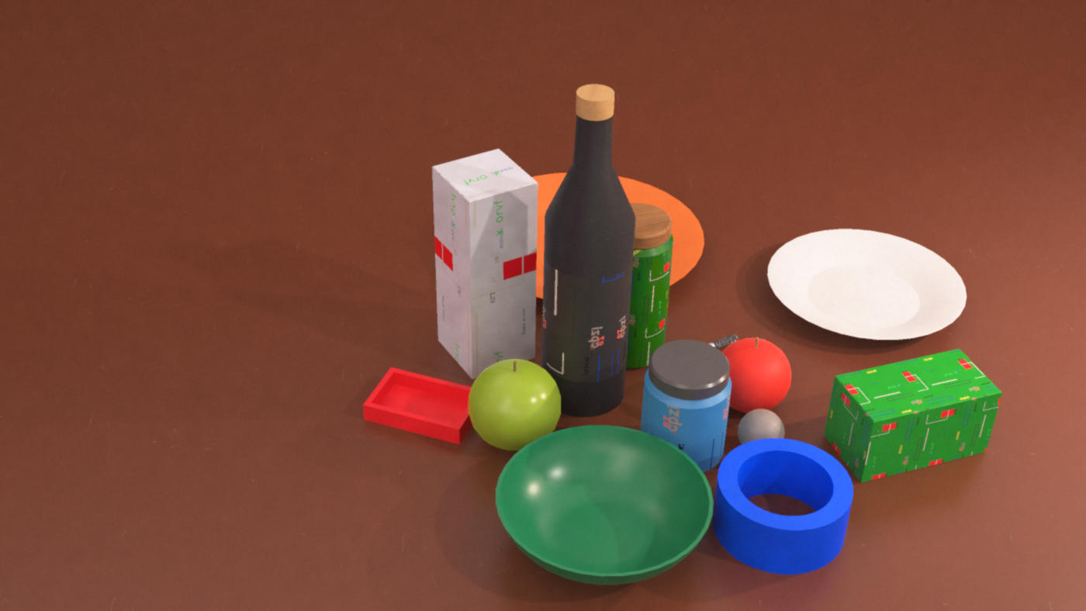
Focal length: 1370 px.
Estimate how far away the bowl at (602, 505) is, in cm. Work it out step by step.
True size ≈ 17.0 cm
Endpoints: (496, 505), (712, 505)
Size in pixels = 712 - 496 = 216 px
Depth = focal length * true size / size in pixels = 1370 * 17.0 / 216 = 107.8 cm
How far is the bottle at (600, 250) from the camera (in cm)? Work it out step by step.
True size ≈ 7.4 cm
Endpoints: (544, 249), (633, 252)
Size in pixels = sqrt((633 - 544)^2 + (252 - 249)^2) = 89 px
Depth = focal length * true size / size in pixels = 1370 * 7.4 / 89 = 113.9 cm
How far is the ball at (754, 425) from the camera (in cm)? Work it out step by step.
True size ≈ 3.7 cm
Endpoints: (738, 428), (781, 422)
Size in pixels = sqrt((781 - 738)^2 + (428 - 422)^2) = 43 px
Depth = focal length * true size / size in pixels = 1370 * 3.7 / 43 = 117.9 cm
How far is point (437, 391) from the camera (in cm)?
123.4
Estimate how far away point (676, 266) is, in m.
1.390
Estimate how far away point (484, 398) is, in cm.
114.2
